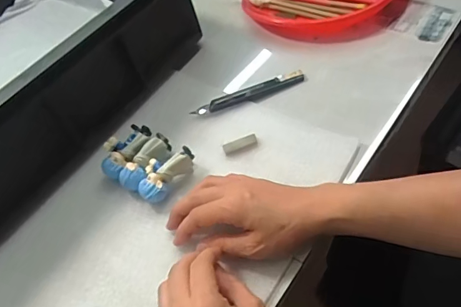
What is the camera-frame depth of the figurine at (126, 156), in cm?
46.4
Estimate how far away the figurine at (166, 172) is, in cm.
43.8
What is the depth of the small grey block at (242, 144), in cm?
46.6
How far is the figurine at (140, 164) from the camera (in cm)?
45.0
